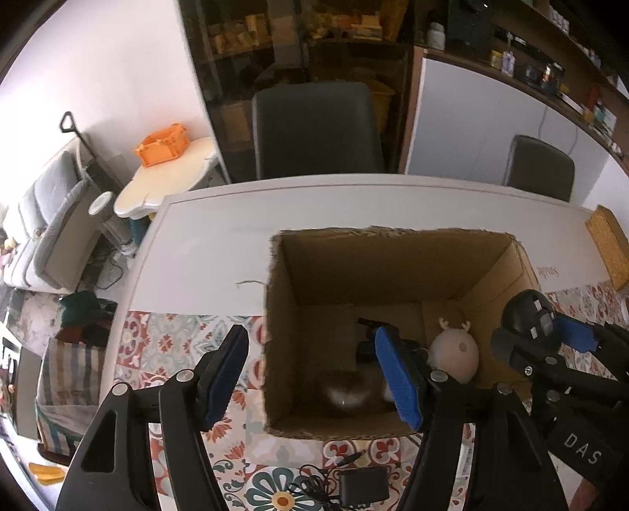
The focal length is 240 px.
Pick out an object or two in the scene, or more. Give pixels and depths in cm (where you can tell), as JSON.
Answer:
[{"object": "open cardboard box", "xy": [283, 307]}, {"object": "cork mat", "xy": [609, 244]}, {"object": "pale round reindeer toy", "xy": [454, 354], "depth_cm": 21.8}]

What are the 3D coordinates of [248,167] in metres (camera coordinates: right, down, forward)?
(-0.315, -0.496, 1.103)

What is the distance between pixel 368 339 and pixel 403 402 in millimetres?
205

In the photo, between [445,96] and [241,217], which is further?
[445,96]

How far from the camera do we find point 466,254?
0.201 metres

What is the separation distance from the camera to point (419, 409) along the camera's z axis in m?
0.064

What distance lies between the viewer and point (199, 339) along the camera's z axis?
0.302 meters

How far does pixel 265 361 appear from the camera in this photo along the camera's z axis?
13.3 centimetres

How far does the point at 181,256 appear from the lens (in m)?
0.386

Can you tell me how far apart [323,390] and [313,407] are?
2.4cm

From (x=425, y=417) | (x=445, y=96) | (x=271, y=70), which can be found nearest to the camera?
(x=425, y=417)

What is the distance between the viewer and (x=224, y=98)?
79.2 cm

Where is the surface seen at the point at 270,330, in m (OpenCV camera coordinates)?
(-0.026, 0.041, 0.150)

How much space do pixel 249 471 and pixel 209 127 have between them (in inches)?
44.54

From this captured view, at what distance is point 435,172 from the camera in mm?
905

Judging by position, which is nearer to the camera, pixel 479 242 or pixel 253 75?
pixel 479 242

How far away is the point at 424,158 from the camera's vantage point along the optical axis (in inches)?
33.80

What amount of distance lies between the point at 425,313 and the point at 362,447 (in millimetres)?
186
